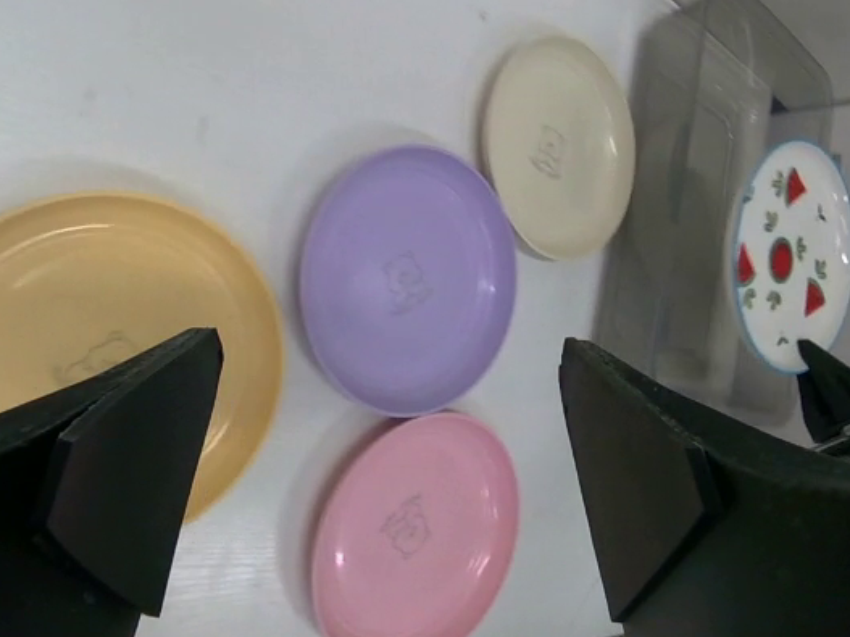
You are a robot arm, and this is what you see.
Relative to my gripper, is the yellow-orange plate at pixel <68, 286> on the left or the right?
Answer: left
Given the gripper's current pointing direction, how far ahead of the fingertips is the yellow-orange plate? Give it in centimeters. Number only.
Answer: 12.9
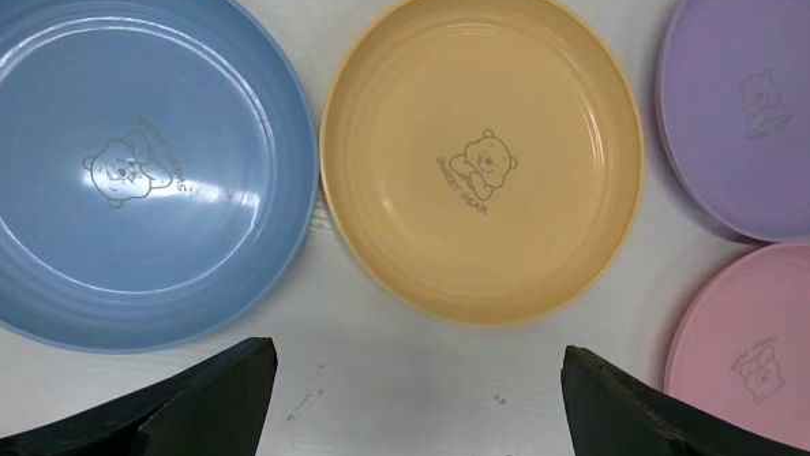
Relative to my gripper, is the yellow-orange plate at pixel <483, 133> on the left or the right?
Answer: right
Given the gripper's current pointing direction, how far ahead of the fingertips is the yellow-orange plate at pixel <483, 133>? Give it in centimeters. Number only.
Answer: 20.3
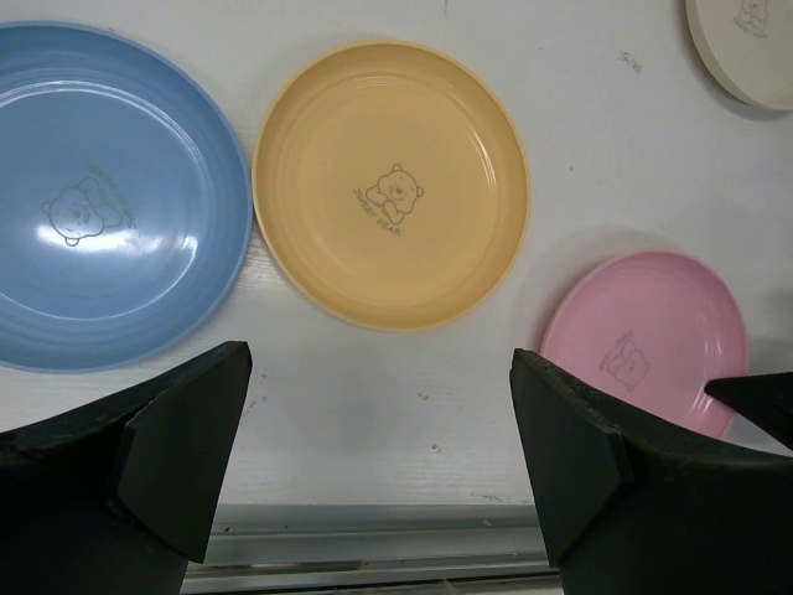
Relative to my gripper, is the blue plate at pixel <125, 182> on the left or the right?
Answer: left
Given the gripper's current pointing direction, how far ahead of the fingertips is the blue plate at pixel <125, 182>? Give it in centimeters. Number only.
Answer: 16.3
